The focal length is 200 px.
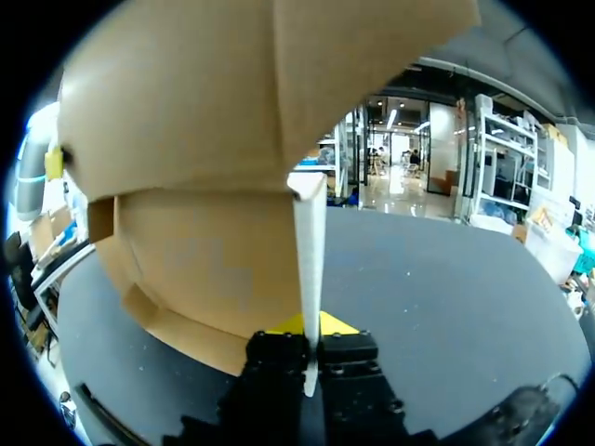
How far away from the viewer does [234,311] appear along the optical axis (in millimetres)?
128

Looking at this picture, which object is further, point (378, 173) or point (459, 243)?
point (378, 173)

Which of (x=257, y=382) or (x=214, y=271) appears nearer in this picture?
(x=257, y=382)

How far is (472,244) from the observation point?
1.011 ft

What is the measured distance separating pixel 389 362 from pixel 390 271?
0.14 meters

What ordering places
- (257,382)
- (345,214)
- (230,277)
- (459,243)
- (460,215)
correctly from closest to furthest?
(257,382)
(230,277)
(459,243)
(345,214)
(460,215)

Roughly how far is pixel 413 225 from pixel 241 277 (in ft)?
1.35

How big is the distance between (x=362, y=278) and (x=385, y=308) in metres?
0.06

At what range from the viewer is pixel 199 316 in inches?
5.72

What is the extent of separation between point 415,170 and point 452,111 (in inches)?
87.37

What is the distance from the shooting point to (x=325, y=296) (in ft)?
0.71

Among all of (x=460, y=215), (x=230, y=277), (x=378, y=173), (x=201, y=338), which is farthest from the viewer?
(x=378, y=173)

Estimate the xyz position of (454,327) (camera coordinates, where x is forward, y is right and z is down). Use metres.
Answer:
(0.150, 0.153, 0.095)

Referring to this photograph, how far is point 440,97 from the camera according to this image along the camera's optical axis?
114.31 inches

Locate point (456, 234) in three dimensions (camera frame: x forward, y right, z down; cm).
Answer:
(35.6, 33.6, -0.8)

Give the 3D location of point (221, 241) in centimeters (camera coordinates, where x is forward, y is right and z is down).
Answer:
(9.9, -4.9, 0.2)

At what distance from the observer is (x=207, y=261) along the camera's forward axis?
4.18 inches

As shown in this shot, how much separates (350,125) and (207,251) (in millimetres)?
2854

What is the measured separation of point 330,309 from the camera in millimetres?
198

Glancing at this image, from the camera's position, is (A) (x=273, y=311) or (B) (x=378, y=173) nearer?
(A) (x=273, y=311)

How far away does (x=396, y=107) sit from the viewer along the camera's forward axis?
4350 millimetres

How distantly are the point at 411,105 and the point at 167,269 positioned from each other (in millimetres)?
6035

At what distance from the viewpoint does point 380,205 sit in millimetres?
3255
